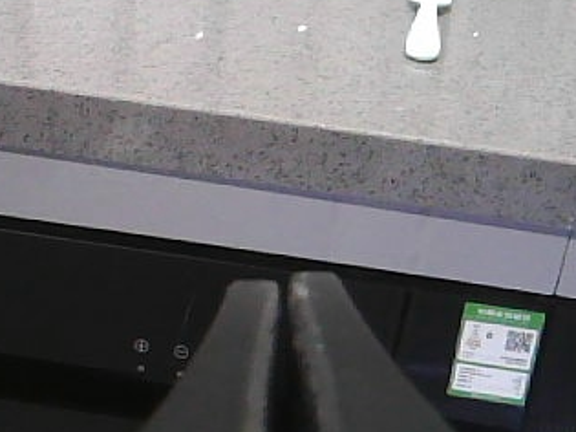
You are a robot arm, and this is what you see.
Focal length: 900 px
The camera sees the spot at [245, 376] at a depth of 9.3 cm.
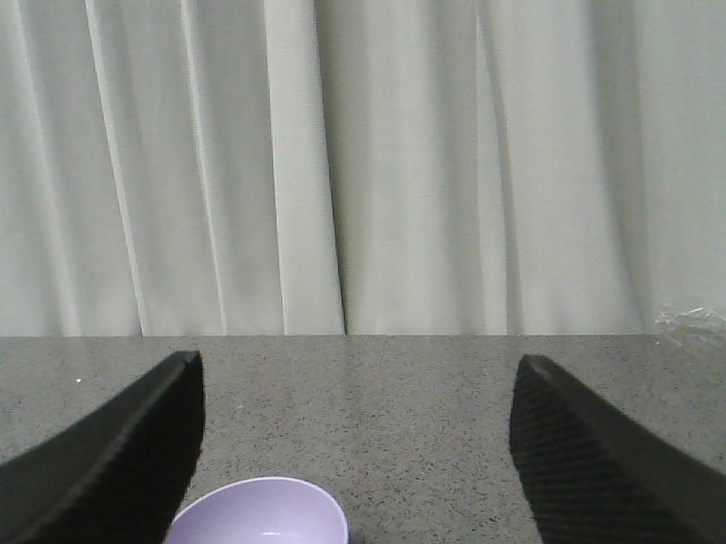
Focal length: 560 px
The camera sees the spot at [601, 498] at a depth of 8.3 cm.
